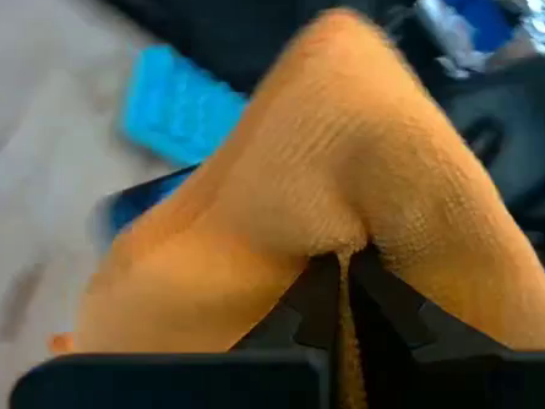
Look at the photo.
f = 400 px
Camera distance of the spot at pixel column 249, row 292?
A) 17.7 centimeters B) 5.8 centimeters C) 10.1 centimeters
C) 10.1 centimeters
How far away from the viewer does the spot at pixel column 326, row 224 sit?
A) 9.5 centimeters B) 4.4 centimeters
A) 9.5 centimeters
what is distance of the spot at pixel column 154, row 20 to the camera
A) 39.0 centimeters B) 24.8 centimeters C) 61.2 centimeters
A) 39.0 centimeters
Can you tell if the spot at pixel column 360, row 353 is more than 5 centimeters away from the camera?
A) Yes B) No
A) Yes
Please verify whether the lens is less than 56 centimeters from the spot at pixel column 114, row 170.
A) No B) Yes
B) Yes
